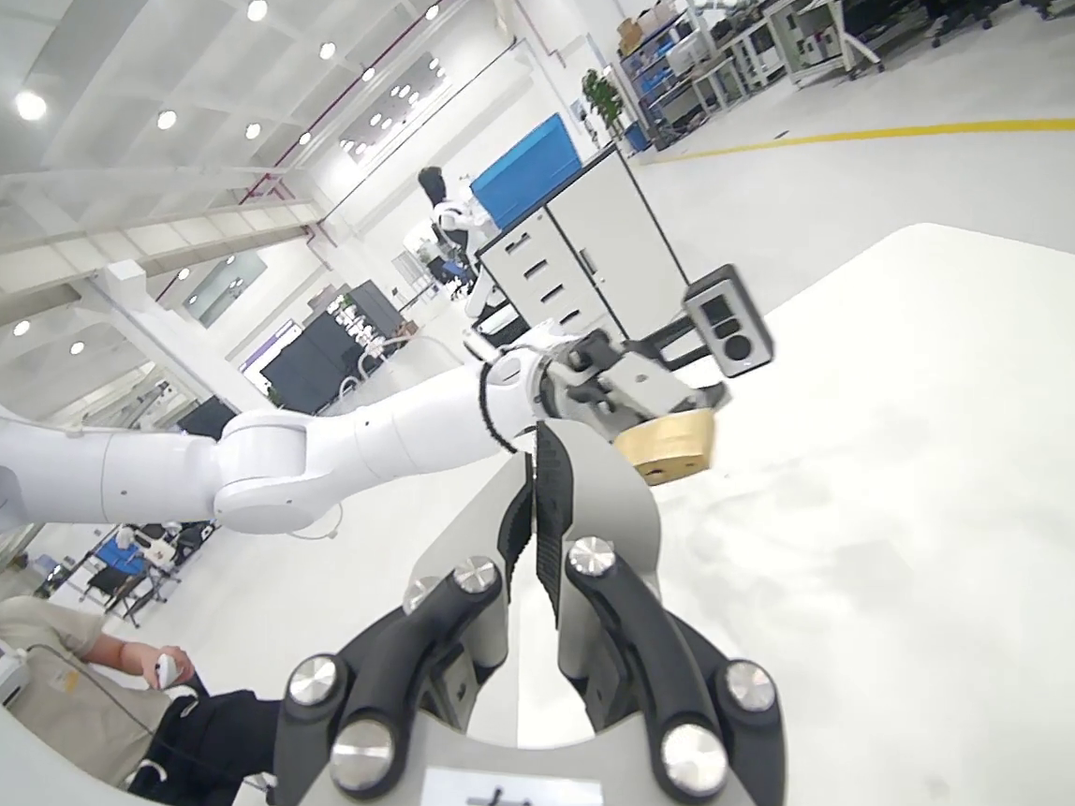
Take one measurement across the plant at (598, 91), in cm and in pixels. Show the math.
Real size: about 66.5 cm
Endpoints: (586, 74), (619, 118)
Size in pixels = sqrt((619 - 586)^2 + (118 - 74)^2) = 55 px
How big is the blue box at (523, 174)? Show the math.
Real size: about 44.1 cm
Endpoints: (483, 206), (570, 139)
Size in pixels = sqrt((570 - 483)^2 + (206 - 139)^2) = 110 px
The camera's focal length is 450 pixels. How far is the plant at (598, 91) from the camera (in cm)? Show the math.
Distance from the camera = focal length * real size / size in pixels = 450 * 66.5 / 55 = 544.1 cm
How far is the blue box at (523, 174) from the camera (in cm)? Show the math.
Distance from the camera = focal length * real size / size in pixels = 450 * 44.1 / 110 = 180.4 cm
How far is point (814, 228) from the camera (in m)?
2.133
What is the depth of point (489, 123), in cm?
571.7
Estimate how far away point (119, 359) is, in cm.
510.1
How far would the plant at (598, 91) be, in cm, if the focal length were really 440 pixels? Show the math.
Distance from the camera = focal length * real size / size in pixels = 440 * 66.5 / 55 = 532.0 cm
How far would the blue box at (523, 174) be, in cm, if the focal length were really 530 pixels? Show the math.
Distance from the camera = focal length * real size / size in pixels = 530 * 44.1 / 110 = 212.5 cm
